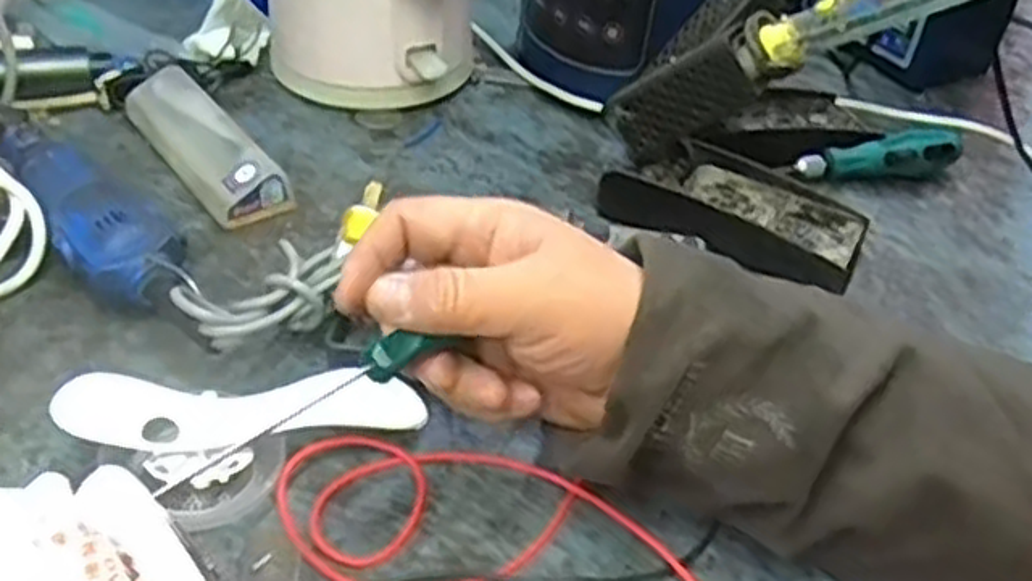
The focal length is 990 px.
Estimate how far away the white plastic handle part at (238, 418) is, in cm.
46.5
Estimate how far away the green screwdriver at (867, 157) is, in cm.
69.8
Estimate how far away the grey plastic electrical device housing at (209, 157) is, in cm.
64.9
